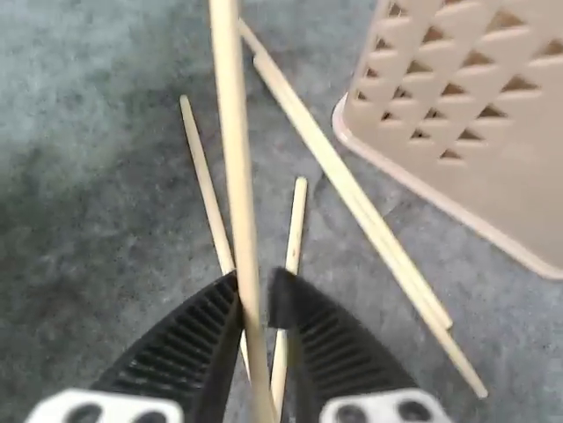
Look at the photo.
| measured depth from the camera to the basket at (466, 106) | 5.9 in. |
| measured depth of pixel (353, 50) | 9.4 in. |
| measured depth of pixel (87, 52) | 8.9 in. |
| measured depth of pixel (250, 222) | 4.6 in. |
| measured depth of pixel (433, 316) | 7.1 in. |
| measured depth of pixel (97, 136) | 8.1 in. |
